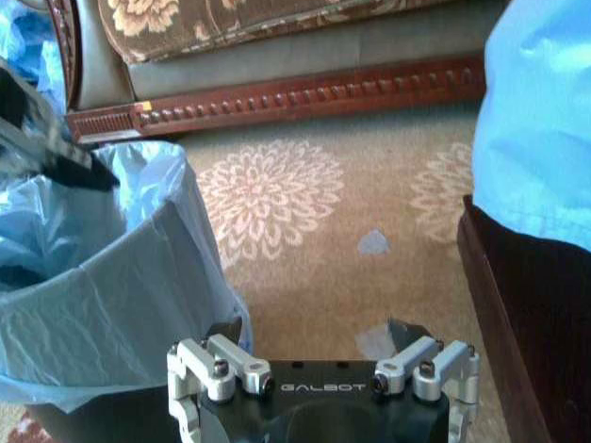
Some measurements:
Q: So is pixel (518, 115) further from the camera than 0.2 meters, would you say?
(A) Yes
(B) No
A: B
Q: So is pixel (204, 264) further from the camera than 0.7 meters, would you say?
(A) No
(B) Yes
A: A
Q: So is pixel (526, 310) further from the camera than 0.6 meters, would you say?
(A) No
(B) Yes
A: A
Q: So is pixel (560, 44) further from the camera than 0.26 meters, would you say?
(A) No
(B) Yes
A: A
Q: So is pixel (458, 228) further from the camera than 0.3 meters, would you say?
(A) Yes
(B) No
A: A
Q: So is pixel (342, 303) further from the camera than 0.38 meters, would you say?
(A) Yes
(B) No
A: A
